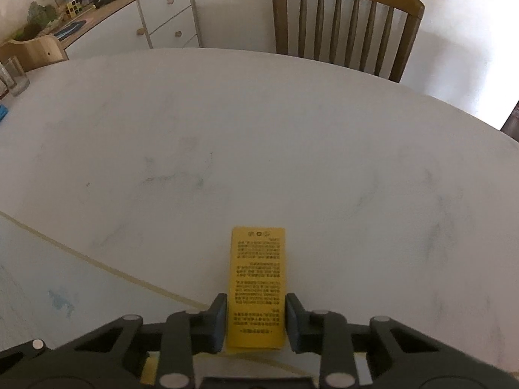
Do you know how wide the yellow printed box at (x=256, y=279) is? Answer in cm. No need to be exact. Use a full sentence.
For the yellow printed box at (x=256, y=279), the width is 3 cm.
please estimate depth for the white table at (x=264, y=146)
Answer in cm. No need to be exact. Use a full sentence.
The white table at (x=264, y=146) sits 24 cm from the camera.
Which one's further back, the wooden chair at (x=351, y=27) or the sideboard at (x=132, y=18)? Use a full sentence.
Of the wooden chair at (x=351, y=27) and the sideboard at (x=132, y=18), the one farther from the camera is the wooden chair.
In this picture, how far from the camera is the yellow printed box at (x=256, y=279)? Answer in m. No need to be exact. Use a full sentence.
In this image, the depth of the yellow printed box at (x=256, y=279) is roughly 0.14 m.
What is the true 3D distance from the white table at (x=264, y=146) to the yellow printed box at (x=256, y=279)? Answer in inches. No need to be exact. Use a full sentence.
Measured in 3D, the distance from the white table at (x=264, y=146) to the yellow printed box at (x=256, y=279) is 5 in.
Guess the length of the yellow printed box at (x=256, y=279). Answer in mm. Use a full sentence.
Based on the photo, the length of the yellow printed box at (x=256, y=279) is estimated at 65 mm.
